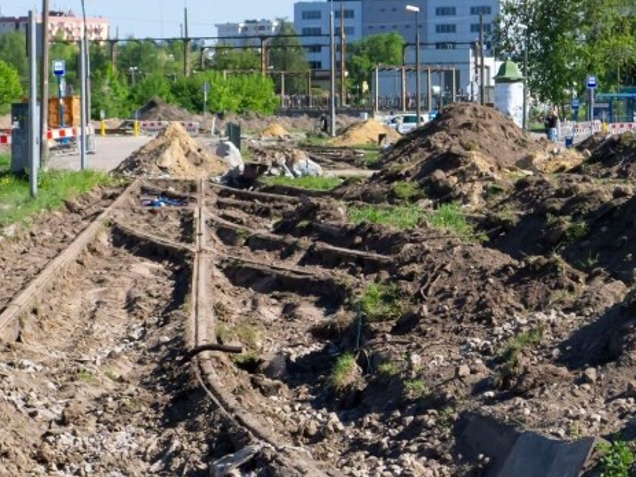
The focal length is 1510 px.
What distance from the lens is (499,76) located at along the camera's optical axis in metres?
59.0

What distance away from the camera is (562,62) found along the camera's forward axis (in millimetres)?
59969

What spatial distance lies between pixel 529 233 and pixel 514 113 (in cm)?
5186

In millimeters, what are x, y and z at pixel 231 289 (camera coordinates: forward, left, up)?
(21501, 1228, -721)

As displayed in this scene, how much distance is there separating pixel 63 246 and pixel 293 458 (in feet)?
50.2

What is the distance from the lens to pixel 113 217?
30676 millimetres

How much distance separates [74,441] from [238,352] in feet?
9.79

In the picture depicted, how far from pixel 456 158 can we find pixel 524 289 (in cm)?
1889

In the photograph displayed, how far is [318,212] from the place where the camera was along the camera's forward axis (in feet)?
92.7

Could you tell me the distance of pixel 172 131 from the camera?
4646 cm

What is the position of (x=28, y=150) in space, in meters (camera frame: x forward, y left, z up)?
(36.24, 6.93, 2.10)

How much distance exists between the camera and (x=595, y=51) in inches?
2343

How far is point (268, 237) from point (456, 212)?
3534 mm

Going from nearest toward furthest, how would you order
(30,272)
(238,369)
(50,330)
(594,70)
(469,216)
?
(238,369) < (50,330) < (30,272) < (469,216) < (594,70)

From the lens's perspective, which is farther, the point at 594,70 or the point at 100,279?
the point at 594,70

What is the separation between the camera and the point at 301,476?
10.8m

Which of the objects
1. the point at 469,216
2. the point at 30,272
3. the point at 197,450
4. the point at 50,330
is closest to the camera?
the point at 197,450

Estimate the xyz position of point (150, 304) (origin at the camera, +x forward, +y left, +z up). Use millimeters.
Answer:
(20480, 2265, -891)

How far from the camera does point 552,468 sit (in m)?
10.4

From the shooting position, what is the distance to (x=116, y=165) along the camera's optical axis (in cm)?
4842

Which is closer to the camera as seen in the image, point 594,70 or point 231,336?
point 231,336

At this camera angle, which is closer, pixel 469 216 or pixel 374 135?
pixel 469 216

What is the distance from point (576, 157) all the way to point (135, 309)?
21.7 m
